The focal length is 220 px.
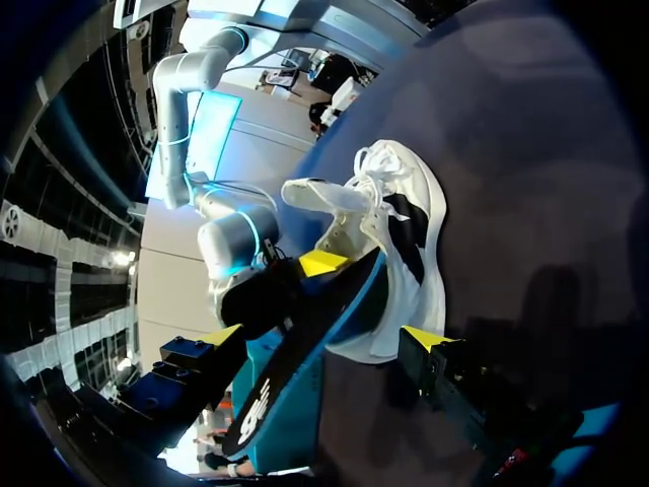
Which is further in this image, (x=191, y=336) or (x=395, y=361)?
(x=191, y=336)

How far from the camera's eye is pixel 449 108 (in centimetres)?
21.7

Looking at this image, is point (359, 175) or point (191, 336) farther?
point (191, 336)

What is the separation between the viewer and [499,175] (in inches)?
6.20

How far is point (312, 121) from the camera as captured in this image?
98.18 inches

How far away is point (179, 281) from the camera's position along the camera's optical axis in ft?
6.054

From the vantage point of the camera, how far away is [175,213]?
1.824m

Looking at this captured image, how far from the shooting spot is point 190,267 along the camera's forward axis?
1.903 metres

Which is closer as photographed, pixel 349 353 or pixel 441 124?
pixel 349 353

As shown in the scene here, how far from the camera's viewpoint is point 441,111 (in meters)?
0.230

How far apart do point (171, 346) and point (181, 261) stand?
2271 mm

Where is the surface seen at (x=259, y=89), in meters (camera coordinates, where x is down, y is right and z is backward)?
(-2.343, -0.935, -2.430)

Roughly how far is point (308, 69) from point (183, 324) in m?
3.339

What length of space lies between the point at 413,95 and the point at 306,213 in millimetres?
429

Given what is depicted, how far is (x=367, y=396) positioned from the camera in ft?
0.860

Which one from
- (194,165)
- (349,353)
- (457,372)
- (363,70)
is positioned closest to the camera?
(457,372)

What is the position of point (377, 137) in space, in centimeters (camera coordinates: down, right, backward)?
(-21.5, 10.7, -36.7)

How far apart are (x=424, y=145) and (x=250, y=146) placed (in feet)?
8.194

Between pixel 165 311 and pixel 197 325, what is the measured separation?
1.259 feet

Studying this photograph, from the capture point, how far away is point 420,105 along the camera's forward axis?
0.884ft

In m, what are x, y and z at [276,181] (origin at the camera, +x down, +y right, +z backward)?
(-0.785, -0.537, -2.378)

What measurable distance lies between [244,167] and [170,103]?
6.642 ft

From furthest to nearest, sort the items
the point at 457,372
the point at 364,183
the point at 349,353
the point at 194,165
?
the point at 194,165 > the point at 364,183 > the point at 349,353 > the point at 457,372
